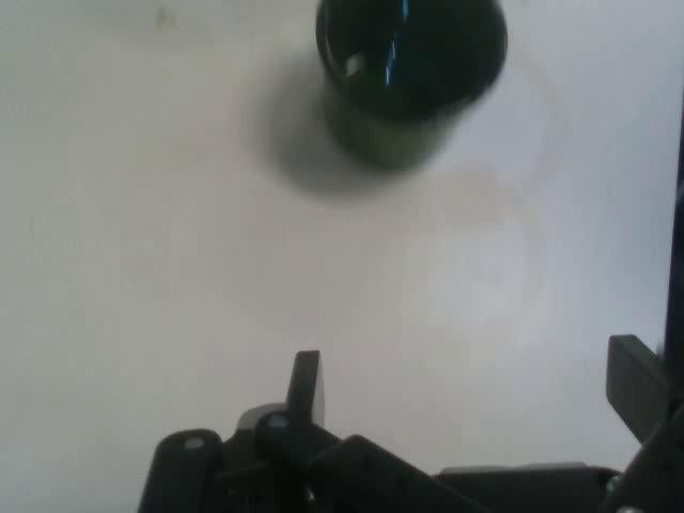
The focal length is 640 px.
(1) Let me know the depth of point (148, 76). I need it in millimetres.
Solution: Depth: 372 millimetres.
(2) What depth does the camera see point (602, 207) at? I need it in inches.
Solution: Point (602, 207) sits about 14.9 inches away.
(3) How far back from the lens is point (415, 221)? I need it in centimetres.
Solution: Roughly 36.6 centimetres from the viewpoint.
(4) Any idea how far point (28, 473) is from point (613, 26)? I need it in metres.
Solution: I'd say 0.419 metres.
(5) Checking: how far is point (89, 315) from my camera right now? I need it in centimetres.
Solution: Somewhere near 33.6 centimetres.
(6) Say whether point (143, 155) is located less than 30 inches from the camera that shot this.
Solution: yes
